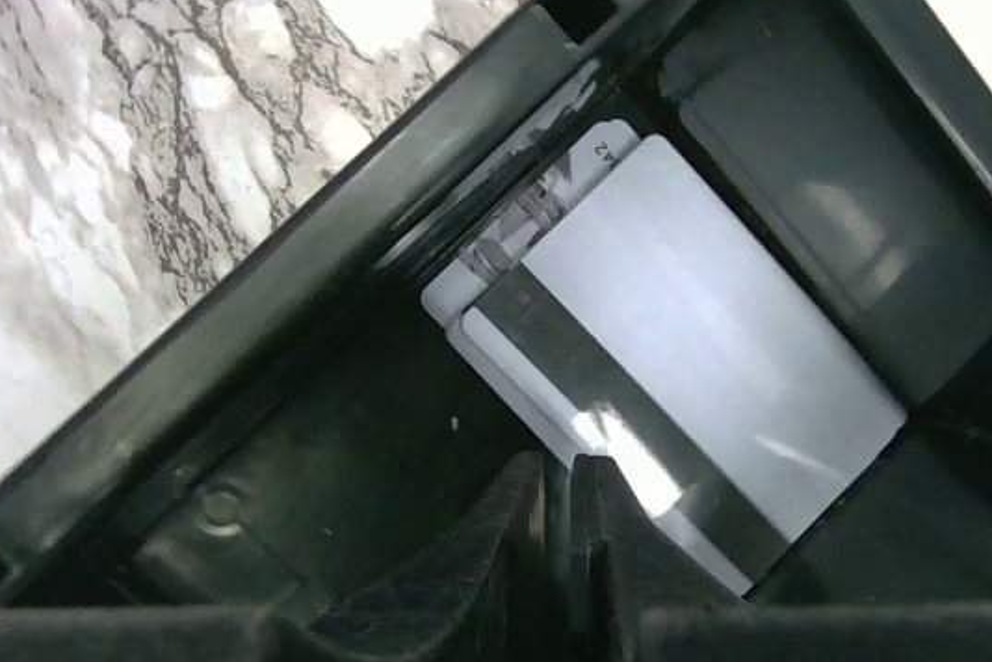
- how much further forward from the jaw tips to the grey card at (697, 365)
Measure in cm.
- about 3.0 cm
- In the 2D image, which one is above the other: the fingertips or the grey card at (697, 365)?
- the grey card at (697, 365)
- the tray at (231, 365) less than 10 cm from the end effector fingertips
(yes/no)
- yes
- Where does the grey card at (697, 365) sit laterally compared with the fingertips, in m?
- right by 0.028 m
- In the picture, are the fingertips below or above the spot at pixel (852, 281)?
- below
